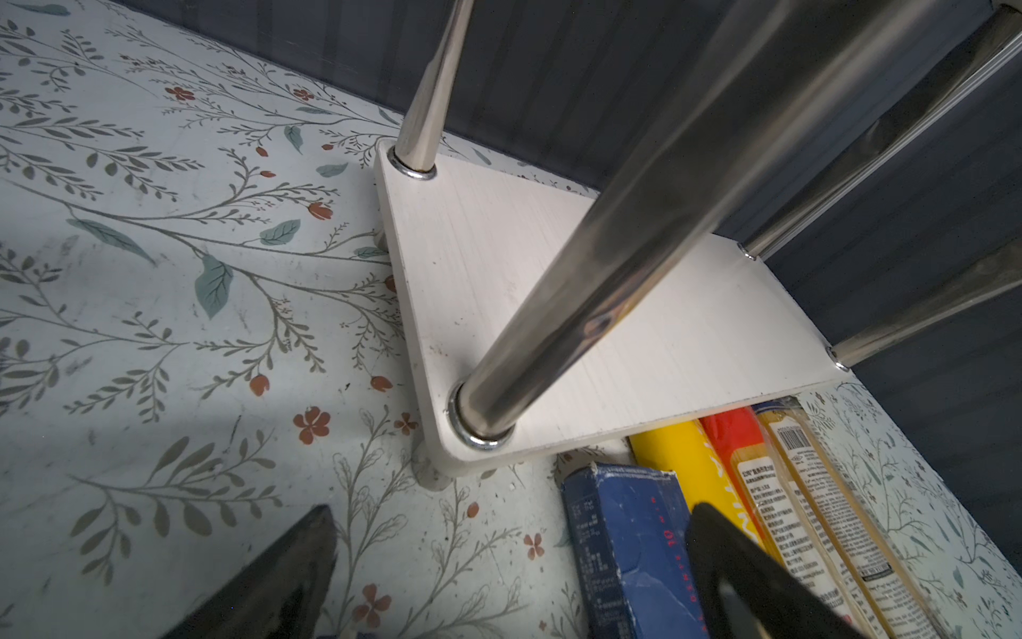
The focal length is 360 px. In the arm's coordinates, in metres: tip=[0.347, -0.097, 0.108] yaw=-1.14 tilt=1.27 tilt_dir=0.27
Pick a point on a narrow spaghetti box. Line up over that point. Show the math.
Narrow spaghetti box: at (626, 507)
Where the gripper would land: (410, 592)
Offset right in the picture ~ 0.101 m
Offset up in the picture ~ 0.035 m
Picture right, in the arm's axes = (cos(yaw), sin(yaw)) = (cos(-1.14), sin(-1.14)) = (0.418, -0.909)
Picture up, in the arm's axes = (-sin(yaw), cos(yaw)) = (0.909, 0.418)
Move = offset right * picture right + offset up * picture up = 0.101 * (0.418, -0.909) + 0.035 * (0.909, 0.418) = (0.074, -0.077) m
Target = tip + move = (0.347, -0.097) + (0.074, -0.077) = (0.421, -0.174) m
Length of the move = sqrt(0.074**2 + (-0.077)**2) = 0.107 m
Lined up before moving (within 0.02 m)? 0.107 >= 0.02, so no
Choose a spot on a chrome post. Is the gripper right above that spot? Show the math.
Chrome post: at (413, 154)
Where the gripper would land: (410, 592)
Offset right in the picture ~ -0.055 m
Offset up in the picture ~ 0.187 m
Picture right, in the arm's axes = (cos(yaw), sin(yaw)) = (cos(-1.14), sin(-1.14)) = (0.418, -0.909)
Picture up, in the arm's axes = (-sin(yaw), cos(yaw)) = (0.909, 0.418)
Move = offset right * picture right + offset up * picture up = -0.055 * (0.418, -0.909) + 0.187 * (0.909, 0.418) = (0.147, 0.128) m
Target = tip + move = (0.347, -0.097) + (0.147, 0.128) = (0.494, 0.031) m
Length of the move = sqrt(0.147**2 + 0.128**2) = 0.195 m
Lined up (within 0.02 m)? 0.195 >= 0.02, so no
